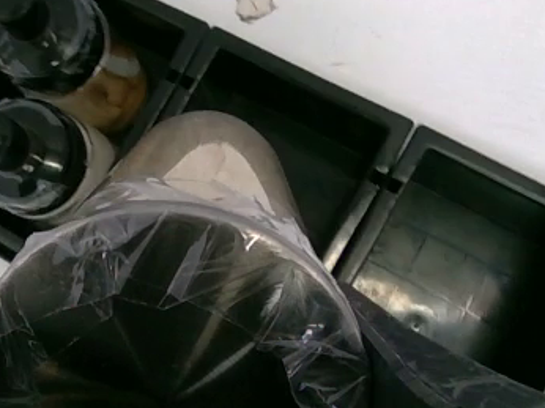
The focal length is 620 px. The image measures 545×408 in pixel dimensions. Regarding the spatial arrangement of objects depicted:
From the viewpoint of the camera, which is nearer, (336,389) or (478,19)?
(336,389)

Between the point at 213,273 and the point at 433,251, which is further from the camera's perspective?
the point at 433,251

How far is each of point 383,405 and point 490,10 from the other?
0.369 metres

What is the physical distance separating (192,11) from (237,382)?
1.191 feet

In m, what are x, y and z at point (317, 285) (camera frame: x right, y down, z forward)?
(0.007, 0.013, 0.100)

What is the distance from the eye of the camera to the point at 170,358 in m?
0.100

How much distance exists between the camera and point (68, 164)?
0.300 meters

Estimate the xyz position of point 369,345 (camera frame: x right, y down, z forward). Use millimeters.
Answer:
(16, 24, 106)

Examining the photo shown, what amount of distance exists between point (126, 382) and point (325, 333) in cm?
3.4

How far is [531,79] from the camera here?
406 millimetres

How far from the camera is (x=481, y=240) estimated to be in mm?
392

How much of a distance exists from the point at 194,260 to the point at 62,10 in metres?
0.249

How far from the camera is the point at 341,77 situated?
41.2 centimetres

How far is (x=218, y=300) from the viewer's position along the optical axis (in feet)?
0.322

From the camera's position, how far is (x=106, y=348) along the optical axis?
98mm

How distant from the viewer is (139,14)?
35.4 centimetres
